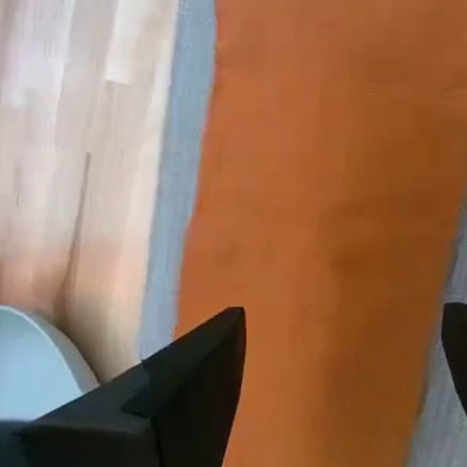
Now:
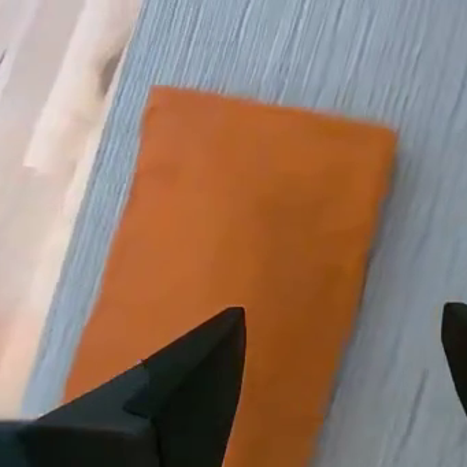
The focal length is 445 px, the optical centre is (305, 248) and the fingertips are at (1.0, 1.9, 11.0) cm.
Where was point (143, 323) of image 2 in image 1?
[244, 216]
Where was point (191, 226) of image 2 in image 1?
[281, 106]
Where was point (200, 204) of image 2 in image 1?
[288, 80]
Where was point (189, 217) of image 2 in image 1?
[278, 96]
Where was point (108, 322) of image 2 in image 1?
[210, 220]
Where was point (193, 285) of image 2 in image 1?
[291, 168]
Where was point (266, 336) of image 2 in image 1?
[371, 204]
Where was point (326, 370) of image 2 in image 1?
[445, 232]
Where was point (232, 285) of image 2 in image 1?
[331, 160]
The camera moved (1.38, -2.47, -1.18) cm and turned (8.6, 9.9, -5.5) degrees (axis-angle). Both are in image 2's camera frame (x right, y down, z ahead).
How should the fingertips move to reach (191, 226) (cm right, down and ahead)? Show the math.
Same point in image 1: (281, 106)
Lens distortion: small
Without the rotation = (281, 106) rotated by (-8.6, -9.9, 5.5) degrees = (215, 169)
Shift in y = 169 - 226 = -57 px
Pixels from centre = 169 - 248 = -79 px
Depth = (focal length · move down - pixels from centre · move ahead) / shift = (445 · (-2.47) - (-79) · (-1.18)) / (-57) = (-1099.15 - 93.22) / (-57) = -1192.37 / (-57) = 20.9 cm
Right of the camera = (x - centre x) · depth / focal length = (191 - 305) · 20.9 / 445 = -5.4 cm
Down from the camera = (y - centre y) · depth / focal length = (226 - 248) · 20.9 / 445 = -1.0 cm
From the fingertips = (right, down, depth) - fingertips = (-5.4, -1.0, 20.9) - (1.0, 1.9, 11.0) = (-6.4, -2.9, 9.9) cm
Between the fingers? no
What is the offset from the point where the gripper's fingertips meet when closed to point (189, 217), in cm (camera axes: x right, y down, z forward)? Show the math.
Same point in image 1: (278, 96)
Lens distortion: small
Without the rotation = (278, 96) rotated by (-8.6, -9.9, 5.5) degrees = (213, 159)
Shift in y = 159 - 217 = -58 px
Pixels from centre = 159 - 248 = -89 px
Depth = (focal length · move down - pixels from centre · move ahead) / shift = (445 · (-2.47) - (-89) · (-1.18)) / (-58) = (-1099.15 - 105.02) / (-58) = -1204.17 / (-58) = 20.8 cm
Right of the camera = (x - centre x) · depth / focal length = (189 - 305) · 20.8 / 445 = -5.4 cm
Down from the camera = (y - centre y) · depth / focal length = (217 - 248) · 20.8 / 445 = -1.4 cm
From the fingertips = (right, down, depth) - fingertips = (-5.4, -1.4, 20.8) - (1.0, 1.9, 11.0) = (-6.4, -3.3, 9.8) cm
Between the fingers? no
